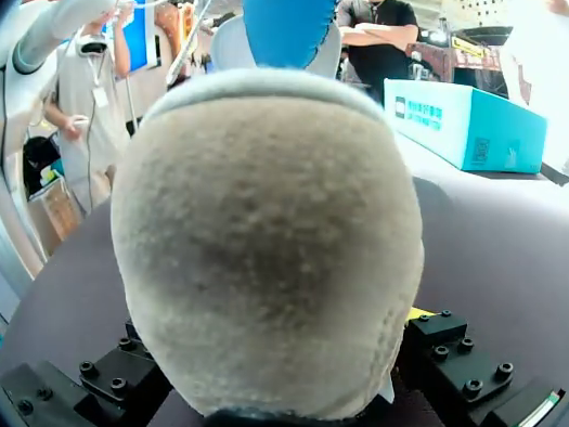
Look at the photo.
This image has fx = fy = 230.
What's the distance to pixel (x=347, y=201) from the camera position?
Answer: About 0.04 m from the camera.
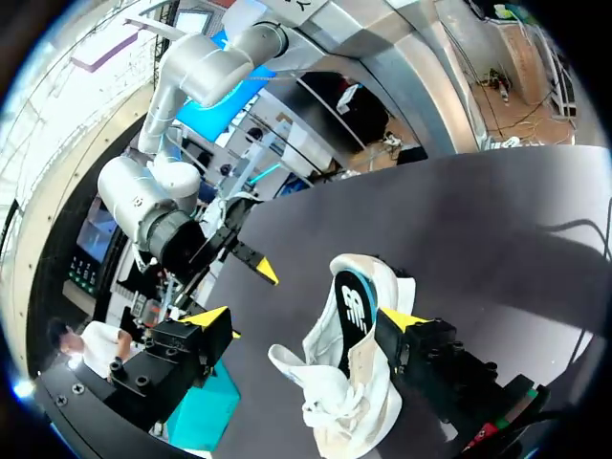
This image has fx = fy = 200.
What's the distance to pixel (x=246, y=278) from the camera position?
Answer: About 0.69 m from the camera.
